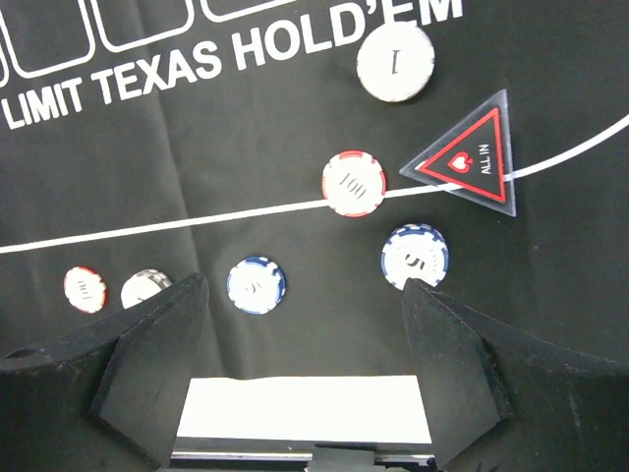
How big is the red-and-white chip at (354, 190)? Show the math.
Actual size ≈ 4.1 cm
Opposite edges: (354, 150), (354, 216)
Size in the image = 216 - 150 = 66 px
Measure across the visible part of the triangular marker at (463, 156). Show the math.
Actual size ≈ 5.4 cm
Opposite edges: (412, 160), (510, 153)
Size in the image = √((510 - 412)² + (160 - 153)²) = 98 px
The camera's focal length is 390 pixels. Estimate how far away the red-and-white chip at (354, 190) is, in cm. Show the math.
Distance = focal length · actual size / size in the image = 390 · 4.1 / 66 = 24.2 cm
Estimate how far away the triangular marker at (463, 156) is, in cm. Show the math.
Distance = focal length · actual size / size in the image = 390 · 5.4 / 98 = 21.5 cm
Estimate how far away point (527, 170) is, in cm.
22.4
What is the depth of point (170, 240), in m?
0.292
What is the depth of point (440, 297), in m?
0.116
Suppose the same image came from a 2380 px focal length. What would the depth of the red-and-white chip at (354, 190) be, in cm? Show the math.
Distance = focal length · actual size / size in the image = 2380 · 4.1 / 66 = 147.8 cm
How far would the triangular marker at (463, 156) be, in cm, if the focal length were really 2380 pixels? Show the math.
Distance = focal length · actual size / size in the image = 2380 · 5.4 / 98 = 131.1 cm
